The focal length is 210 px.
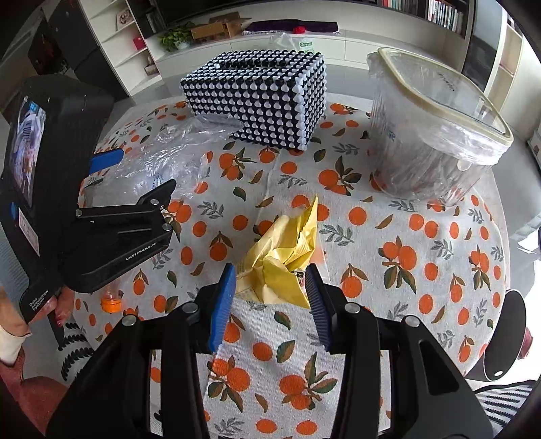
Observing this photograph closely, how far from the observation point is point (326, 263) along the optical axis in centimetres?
19.9

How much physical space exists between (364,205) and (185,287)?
0.219 metres

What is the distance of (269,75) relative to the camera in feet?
0.639

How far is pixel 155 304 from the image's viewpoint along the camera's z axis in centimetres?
20.4

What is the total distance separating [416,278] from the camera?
0.568 ft

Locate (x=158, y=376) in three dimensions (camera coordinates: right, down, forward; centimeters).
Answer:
(-12.9, 18.4, 16.2)

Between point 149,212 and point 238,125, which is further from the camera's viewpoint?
point 238,125

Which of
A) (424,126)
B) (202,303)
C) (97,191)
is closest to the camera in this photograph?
(202,303)

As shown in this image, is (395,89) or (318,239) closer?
(395,89)

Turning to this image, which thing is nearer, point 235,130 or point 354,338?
point 354,338

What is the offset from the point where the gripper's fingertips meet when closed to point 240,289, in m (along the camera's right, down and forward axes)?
(-0.025, 0.023, 0.034)

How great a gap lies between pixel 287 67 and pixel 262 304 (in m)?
0.267

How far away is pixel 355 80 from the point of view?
104.6 centimetres

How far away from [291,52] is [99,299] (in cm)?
45.8

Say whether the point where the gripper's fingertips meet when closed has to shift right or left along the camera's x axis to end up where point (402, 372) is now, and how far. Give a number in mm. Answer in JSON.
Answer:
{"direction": "right", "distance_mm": 47}

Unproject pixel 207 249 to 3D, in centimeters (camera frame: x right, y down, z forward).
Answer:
(-7.0, 3.6, 22.6)

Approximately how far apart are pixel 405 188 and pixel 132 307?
357 millimetres

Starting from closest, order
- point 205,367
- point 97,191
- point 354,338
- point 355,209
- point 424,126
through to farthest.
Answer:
point 354,338 < point 424,126 < point 205,367 < point 355,209 < point 97,191

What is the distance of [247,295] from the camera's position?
16.3cm

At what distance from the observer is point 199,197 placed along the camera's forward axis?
26.2 centimetres

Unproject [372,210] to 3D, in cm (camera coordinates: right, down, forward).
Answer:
(11.4, -0.8, 21.3)

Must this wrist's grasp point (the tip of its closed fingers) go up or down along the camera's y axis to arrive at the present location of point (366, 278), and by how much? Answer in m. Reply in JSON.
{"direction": "down", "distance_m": 0.024}

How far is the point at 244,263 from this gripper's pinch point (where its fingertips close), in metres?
0.038

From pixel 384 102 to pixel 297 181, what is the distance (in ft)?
0.449

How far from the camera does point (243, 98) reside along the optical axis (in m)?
0.225

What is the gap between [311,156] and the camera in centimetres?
26.2

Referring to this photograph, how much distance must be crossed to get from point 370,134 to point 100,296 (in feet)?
1.531
